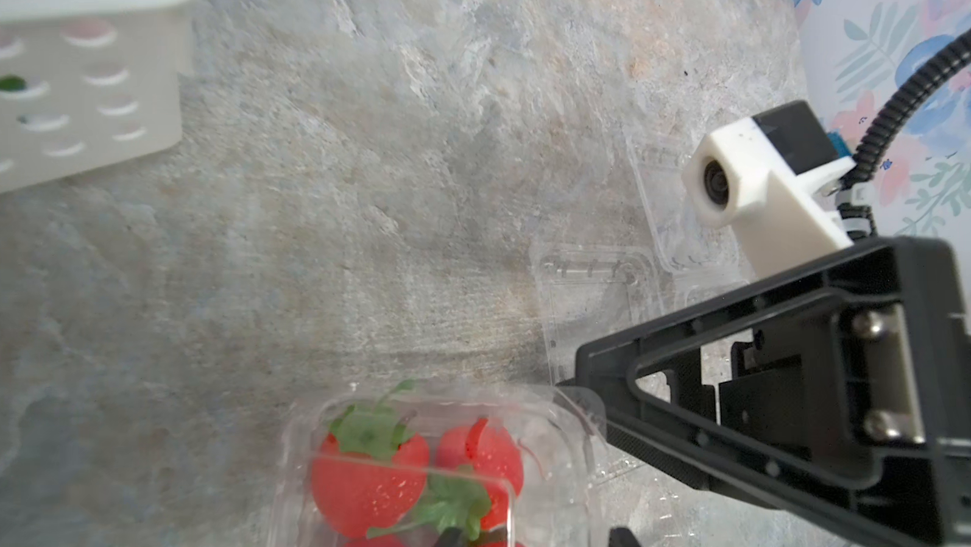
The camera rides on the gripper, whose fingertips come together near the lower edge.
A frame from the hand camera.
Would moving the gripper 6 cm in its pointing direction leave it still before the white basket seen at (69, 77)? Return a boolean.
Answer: false
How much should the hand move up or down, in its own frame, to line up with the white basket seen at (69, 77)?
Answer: up: 9.1 cm
